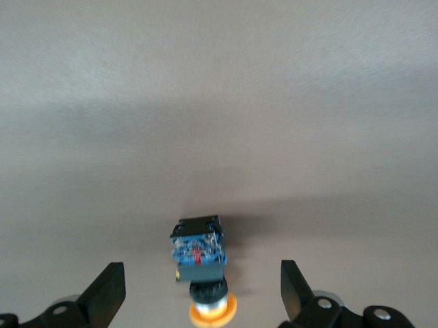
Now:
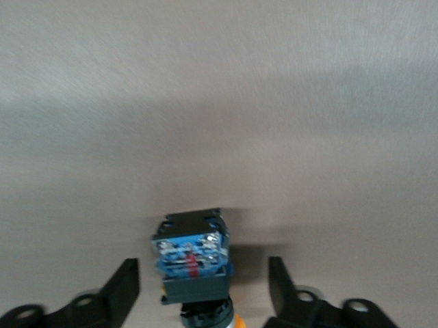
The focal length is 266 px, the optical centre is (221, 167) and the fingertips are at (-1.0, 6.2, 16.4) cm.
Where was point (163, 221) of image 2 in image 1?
[176, 224]
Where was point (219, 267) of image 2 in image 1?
[216, 257]
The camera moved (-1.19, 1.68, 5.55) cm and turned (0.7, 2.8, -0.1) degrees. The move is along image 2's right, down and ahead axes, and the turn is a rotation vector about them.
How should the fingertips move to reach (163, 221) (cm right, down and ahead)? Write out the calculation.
Same point in image 1: (176, 224)
Lens distortion: small
Corrected for the turn = (176, 224) rotated by (-0.7, -2.8, 0.1) degrees = (162, 228)
Parallax in y = 228 - 221 = 7 px, too small to triangulate
Depth by eye ≈ 14.5 cm
Right of the camera = (x - centre x) · depth / focal length = (163 - 221) · 14.5 / 266 = -3.2 cm
Down from the camera = (y - centre y) · depth / focal length = (221 - 167) · 14.5 / 266 = 2.9 cm
From the fingertips = (right, down, depth) - fingertips = (-3.2, 2.9, 14.5) - (-1.0, 6.2, 16.4) = (-2.2, -3.3, -1.9) cm
If I closed now, would that point be between the fingertips? no
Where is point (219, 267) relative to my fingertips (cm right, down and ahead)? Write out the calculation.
Same point in image 1: (216, 257)
Lens distortion: small
Corrected for the turn = (216, 257) rotated by (-0.7, -2.8, 0.1) degrees = (203, 261)
Parallax in x = 203 - 219 = -16 px
Pixels from centre = 203 - 221 = -18 px
Depth = (focal length · move right - pixels from centre · move ahead) / parallax = (266 · (-1.19) - (-18) · 5.55) / (-16) = (-316.54 - (-99.9)) / (-16) = -216.64 / (-16) = 13.5 cm
Right of the camera = (x - centre x) · depth / focal length = (219 - 221) · 13.5 / 266 = -0.1 cm
Down from the camera = (y - centre y) · depth / focal length = (267 - 167) · 13.5 / 266 = 5.1 cm
From the fingertips = (right, down, depth) - fingertips = (-0.1, 5.1, 13.5) - (-1.0, 6.2, 16.4) = (0.9, -1.1, -2.9) cm
If I closed now, would that point be between the fingertips? maybe
